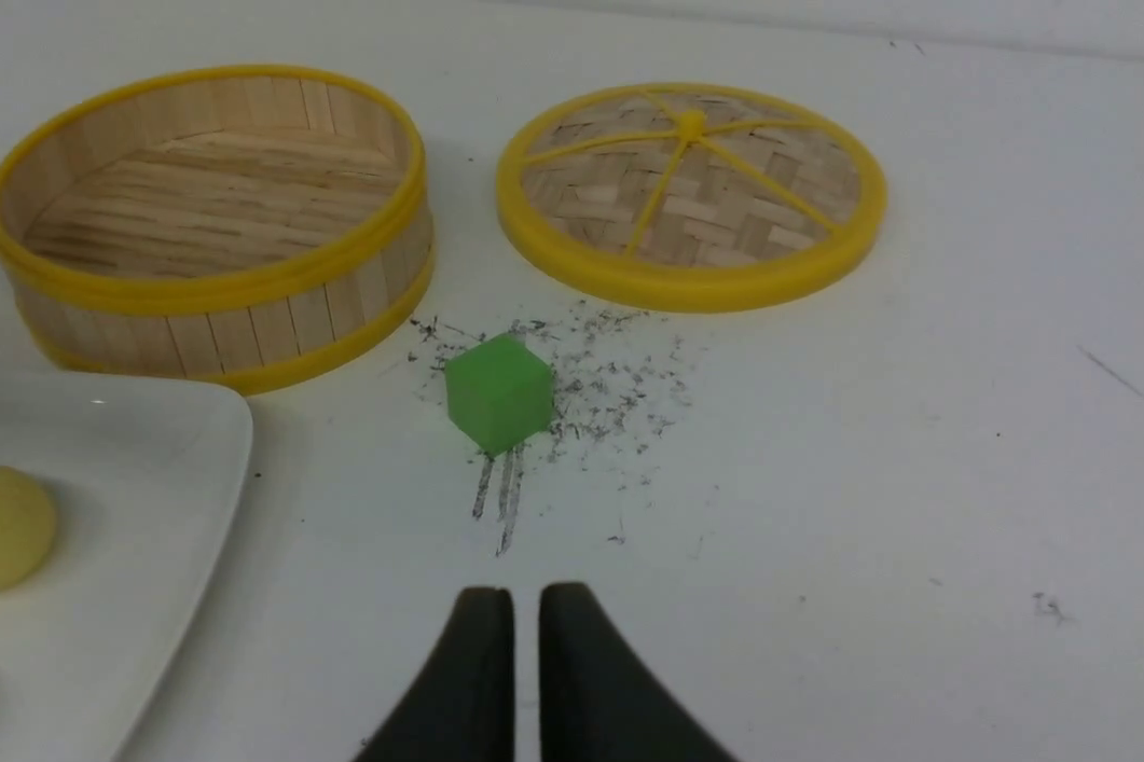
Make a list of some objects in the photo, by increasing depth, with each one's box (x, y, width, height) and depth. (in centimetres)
1. green cube: [445, 335, 109, 121]; 41.7 cm
2. woven bamboo steamer lid: [497, 83, 389, 228]; 53.2 cm

